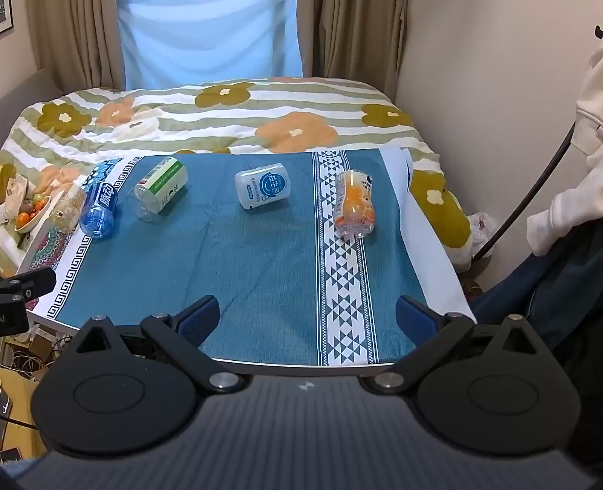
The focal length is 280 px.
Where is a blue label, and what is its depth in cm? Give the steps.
Position in the image: (263, 186)
Opposite edges: (260, 179), (283, 189)
Apparent size = sqrt((283 - 260)**2 + (189 - 179)**2) = 25 px
Physical size ~ 3.8 cm
Depth = focal length * physical size / apparent size = 280 * 3.8 / 25 = 42.6 cm
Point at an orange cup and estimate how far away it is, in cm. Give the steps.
Position in the image: (354, 204)
Opposite edges: (335, 204), (372, 204)
Apparent size = 372 - 335 = 37 px
Physical size ~ 5.2 cm
Depth = focal length * physical size / apparent size = 280 * 5.2 / 37 = 39.4 cm
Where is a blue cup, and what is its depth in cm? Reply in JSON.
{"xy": [99, 211], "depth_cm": 37.8}
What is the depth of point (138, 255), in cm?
38.5
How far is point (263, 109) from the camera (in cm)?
103.7
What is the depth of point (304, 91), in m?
1.142
